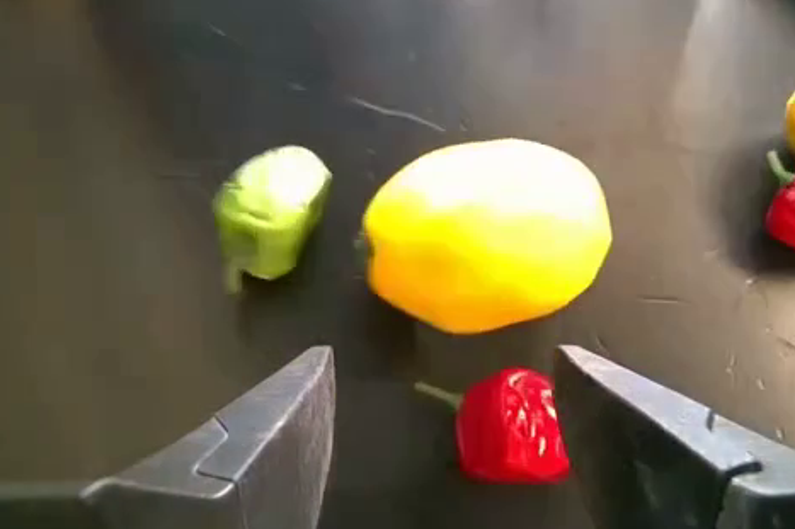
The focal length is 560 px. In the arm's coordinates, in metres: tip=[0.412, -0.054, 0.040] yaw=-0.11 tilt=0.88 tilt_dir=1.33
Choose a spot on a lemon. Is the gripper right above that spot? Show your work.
Lemon: at (486, 232)
Going straight down, the gripper lands at: (415, 428)
Offset right in the image ~ 0.009 m
Offset up in the image ~ 0.032 m
Image right, in the arm's axes = (cos(yaw), sin(yaw)) = (cos(-0.11), sin(-0.11)) = (0.994, -0.110)
Image up, in the arm's axes = (-sin(yaw), cos(yaw)) = (0.110, 0.994)
Move = offset right * image right + offset up * image up = 0.009 * (0.994, -0.110) + 0.032 * (0.110, 0.994) = (0.012, 0.031) m
New position = tip + move = (0.412, -0.054) + (0.012, 0.031) = (0.424, -0.023) m
Length of the move = sqrt(0.012**2 + 0.031**2) = 0.033 m
Lined up (within 0.02 m)? 0.033 >= 0.02, so no
